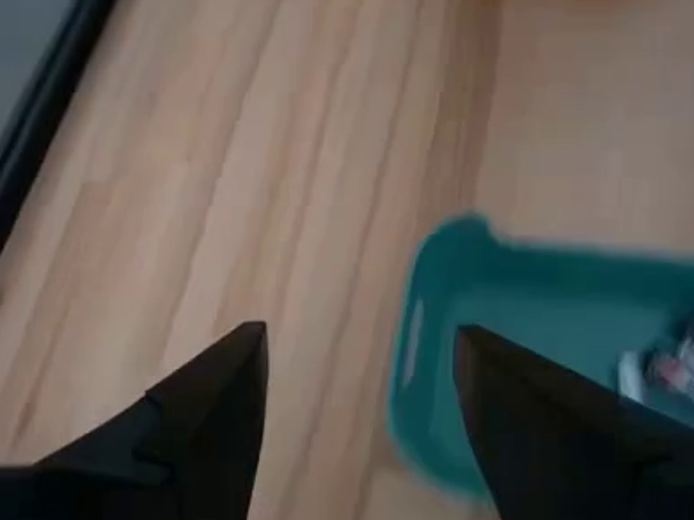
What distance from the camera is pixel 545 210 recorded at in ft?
0.92

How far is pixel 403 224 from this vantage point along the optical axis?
292 millimetres

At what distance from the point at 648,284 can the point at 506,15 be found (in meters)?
0.17

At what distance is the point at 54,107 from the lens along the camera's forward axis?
14.34 inches

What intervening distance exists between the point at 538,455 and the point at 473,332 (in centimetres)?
2.8

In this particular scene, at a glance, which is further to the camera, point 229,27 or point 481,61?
point 229,27

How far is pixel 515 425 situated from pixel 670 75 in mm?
276

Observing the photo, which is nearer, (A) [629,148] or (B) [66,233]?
(A) [629,148]

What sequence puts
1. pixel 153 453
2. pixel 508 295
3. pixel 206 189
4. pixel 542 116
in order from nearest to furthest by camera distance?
pixel 153 453 → pixel 508 295 → pixel 542 116 → pixel 206 189

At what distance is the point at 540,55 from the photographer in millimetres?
313

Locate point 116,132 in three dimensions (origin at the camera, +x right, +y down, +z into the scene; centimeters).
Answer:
(-14.7, -8.1, 35.4)

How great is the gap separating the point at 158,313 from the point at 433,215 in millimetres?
153

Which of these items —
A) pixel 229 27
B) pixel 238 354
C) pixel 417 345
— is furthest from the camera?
pixel 229 27

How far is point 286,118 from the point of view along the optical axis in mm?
331

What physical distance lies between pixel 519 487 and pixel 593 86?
0.27 metres

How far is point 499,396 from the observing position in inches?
3.46

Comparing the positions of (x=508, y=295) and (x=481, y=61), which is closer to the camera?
(x=508, y=295)

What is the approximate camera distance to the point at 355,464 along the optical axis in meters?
0.26

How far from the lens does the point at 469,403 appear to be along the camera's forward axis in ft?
0.33

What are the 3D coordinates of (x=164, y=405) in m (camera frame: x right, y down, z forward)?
(-0.023, 0.018, 0.070)

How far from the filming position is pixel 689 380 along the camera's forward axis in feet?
0.78

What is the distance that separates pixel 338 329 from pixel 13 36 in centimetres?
187.9

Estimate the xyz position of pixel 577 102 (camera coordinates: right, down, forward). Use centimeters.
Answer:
(11.7, -8.0, 29.8)
